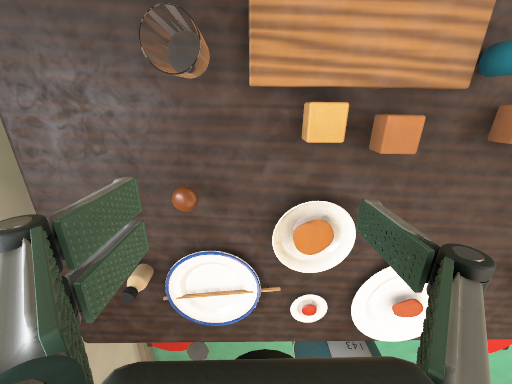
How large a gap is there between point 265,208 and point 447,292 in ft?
1.418

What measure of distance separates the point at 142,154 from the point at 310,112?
13.41 inches

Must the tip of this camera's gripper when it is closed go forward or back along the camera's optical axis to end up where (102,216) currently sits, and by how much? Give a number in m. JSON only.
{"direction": "back", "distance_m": 0.050}

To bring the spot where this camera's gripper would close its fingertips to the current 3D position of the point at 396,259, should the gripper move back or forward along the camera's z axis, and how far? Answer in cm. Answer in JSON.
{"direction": "back", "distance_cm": 4.2}

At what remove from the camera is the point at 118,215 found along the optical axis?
0.463 ft

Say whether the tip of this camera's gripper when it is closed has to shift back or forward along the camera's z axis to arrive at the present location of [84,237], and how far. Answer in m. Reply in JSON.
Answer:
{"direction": "back", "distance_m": 0.062}

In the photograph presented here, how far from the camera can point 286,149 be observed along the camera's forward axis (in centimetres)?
46.7

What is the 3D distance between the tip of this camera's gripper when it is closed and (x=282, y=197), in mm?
336

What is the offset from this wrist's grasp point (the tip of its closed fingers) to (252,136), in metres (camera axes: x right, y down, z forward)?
(-0.004, -0.129, 0.281)

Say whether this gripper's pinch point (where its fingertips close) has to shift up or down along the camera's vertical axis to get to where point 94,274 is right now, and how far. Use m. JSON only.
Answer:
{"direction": "down", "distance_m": 0.026}

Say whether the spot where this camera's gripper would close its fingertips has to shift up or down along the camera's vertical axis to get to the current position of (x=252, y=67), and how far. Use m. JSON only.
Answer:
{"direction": "up", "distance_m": 0.233}

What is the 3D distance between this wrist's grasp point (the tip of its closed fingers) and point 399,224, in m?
0.097

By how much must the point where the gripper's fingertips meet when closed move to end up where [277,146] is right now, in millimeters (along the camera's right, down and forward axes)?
(47, -111, 289)

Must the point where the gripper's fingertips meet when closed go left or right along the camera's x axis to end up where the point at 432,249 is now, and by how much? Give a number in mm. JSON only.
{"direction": "right", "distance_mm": 89}

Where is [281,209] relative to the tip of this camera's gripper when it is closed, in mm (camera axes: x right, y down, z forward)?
(61, 22, 341)

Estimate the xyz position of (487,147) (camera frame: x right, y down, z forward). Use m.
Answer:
(0.481, -0.093, 0.472)

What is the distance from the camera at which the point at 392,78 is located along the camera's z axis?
403mm

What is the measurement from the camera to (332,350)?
698mm

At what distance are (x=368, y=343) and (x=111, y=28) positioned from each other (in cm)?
103.9

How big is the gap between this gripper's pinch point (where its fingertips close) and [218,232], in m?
0.377
